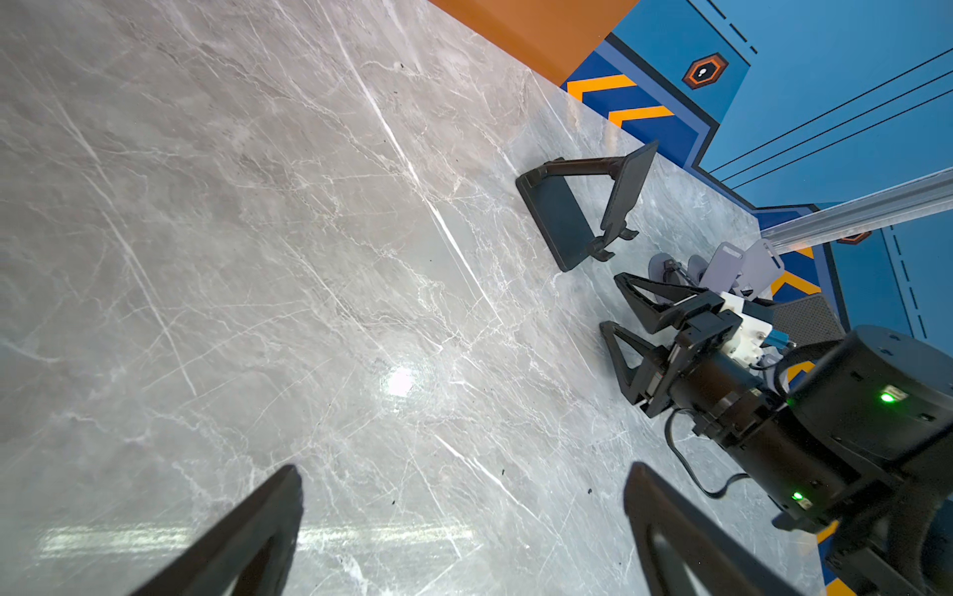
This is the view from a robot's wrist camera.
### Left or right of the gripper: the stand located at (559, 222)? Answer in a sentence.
With respect to the fingers, the stand located at (559, 222) is located on the right.

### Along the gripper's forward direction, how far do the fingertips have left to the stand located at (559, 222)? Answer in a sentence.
Projected onto the approach axis, the distance from the fingertips to the stand located at (559, 222) comes to 0.309 m.

